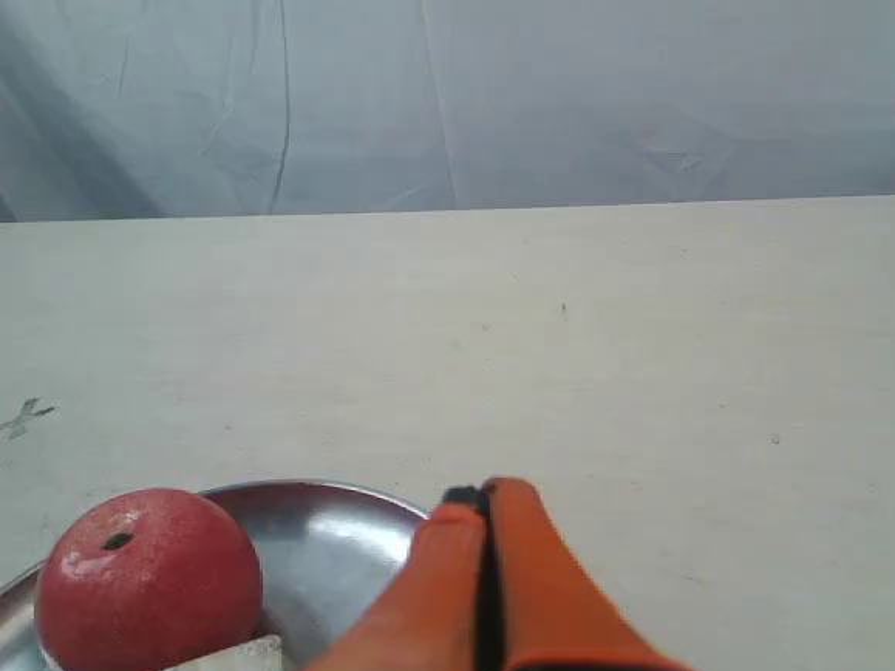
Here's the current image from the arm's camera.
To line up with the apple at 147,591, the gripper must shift left.
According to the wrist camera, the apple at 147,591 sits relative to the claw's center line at 3.8 inches down.
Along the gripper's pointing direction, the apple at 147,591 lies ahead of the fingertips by 4.4 inches.
